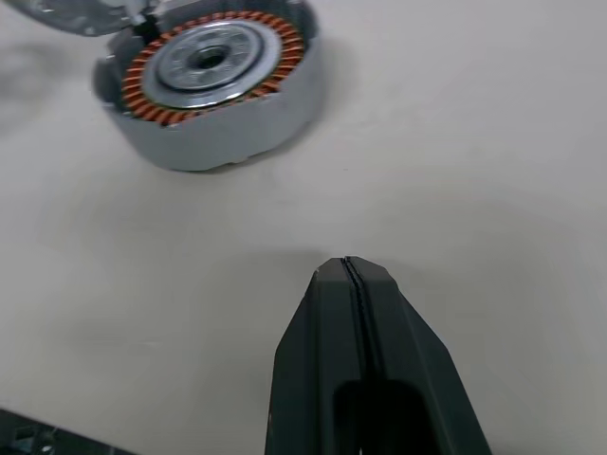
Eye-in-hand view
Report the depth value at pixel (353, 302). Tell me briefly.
Estimated at 7.0 centimetres.

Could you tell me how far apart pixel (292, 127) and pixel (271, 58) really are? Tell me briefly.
Somewhere around 3.0 centimetres.

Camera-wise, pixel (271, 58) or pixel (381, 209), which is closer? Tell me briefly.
That's pixel (381, 209).

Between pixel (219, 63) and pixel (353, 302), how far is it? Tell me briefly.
Around 12.7 centimetres, point to point.

